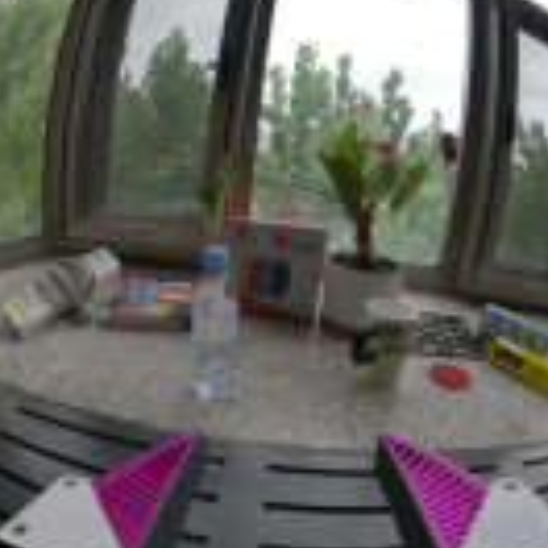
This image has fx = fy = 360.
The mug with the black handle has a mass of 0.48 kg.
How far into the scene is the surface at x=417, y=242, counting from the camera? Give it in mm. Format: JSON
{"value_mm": 1109}
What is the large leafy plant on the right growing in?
A white pot
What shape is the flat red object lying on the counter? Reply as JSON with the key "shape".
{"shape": "round"}
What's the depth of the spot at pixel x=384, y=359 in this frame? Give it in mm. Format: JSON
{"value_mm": 553}
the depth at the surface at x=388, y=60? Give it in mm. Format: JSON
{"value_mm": 937}
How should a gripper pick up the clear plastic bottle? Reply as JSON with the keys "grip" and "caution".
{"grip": "close around the sides of the body and keep it upright", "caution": "squeeze gently so the thin plastic does not crumple"}
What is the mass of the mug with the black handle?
0.48 kg
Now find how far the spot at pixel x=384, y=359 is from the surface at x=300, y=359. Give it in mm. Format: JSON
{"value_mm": 159}
